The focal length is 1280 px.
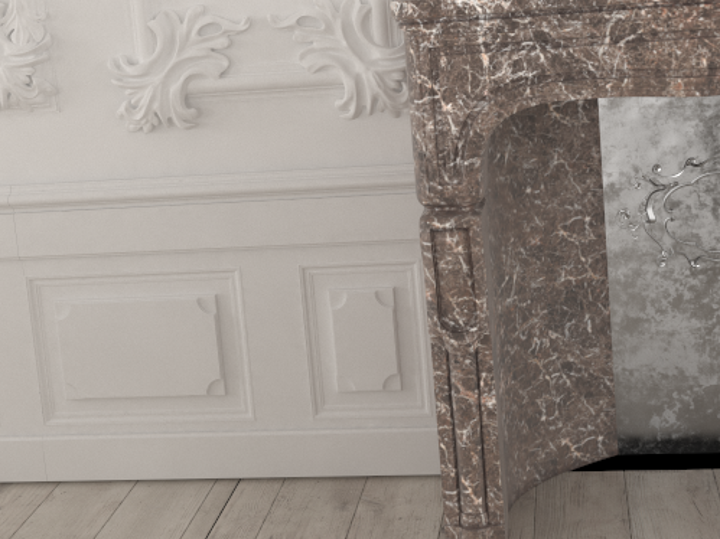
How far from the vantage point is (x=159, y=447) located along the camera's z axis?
3.43 meters

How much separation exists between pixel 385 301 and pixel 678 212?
0.77m

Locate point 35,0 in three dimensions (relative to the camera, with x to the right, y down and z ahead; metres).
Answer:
(-0.82, -0.68, 3.17)

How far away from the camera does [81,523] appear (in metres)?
3.26

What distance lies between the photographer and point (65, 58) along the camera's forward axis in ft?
10.5

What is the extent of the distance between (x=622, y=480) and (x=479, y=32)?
1.26m

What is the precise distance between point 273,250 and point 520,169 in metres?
0.66

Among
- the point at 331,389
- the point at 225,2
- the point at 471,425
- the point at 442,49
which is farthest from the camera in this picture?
the point at 331,389

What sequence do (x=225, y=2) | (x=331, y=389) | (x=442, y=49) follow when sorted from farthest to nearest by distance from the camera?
(x=331, y=389), (x=225, y=2), (x=442, y=49)

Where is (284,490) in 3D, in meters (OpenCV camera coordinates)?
(-0.19, 0.56, 3.34)

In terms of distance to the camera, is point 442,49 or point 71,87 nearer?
point 442,49

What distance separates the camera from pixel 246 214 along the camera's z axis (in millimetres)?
3218

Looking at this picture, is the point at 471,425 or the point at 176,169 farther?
the point at 176,169

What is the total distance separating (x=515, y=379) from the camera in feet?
10.2

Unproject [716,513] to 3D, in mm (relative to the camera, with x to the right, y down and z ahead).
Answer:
(821, 558, 3004)

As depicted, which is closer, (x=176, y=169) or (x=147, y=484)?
(x=176, y=169)

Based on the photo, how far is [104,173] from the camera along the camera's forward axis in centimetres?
328

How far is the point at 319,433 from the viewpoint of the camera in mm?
3350

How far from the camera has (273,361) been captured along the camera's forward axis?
3.33 meters

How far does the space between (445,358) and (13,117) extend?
1.31m

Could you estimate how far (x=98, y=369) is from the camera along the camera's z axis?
134 inches

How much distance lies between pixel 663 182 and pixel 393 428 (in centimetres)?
93

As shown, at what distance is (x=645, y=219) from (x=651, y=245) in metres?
0.07
